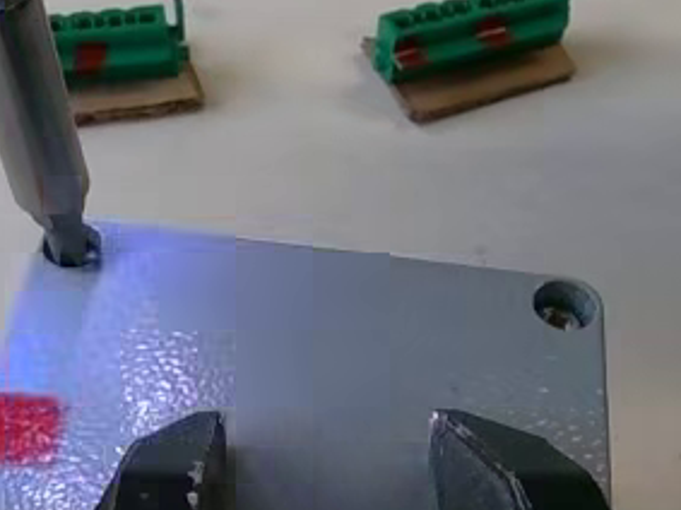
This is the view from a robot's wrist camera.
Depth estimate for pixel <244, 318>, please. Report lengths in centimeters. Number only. 11.3
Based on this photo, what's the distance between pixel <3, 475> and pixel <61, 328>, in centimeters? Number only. 2.1
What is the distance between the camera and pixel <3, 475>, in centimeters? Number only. 9.9
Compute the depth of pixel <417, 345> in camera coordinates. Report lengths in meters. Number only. 0.112
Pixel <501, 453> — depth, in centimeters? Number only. 8.8
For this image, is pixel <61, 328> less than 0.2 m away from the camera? Yes
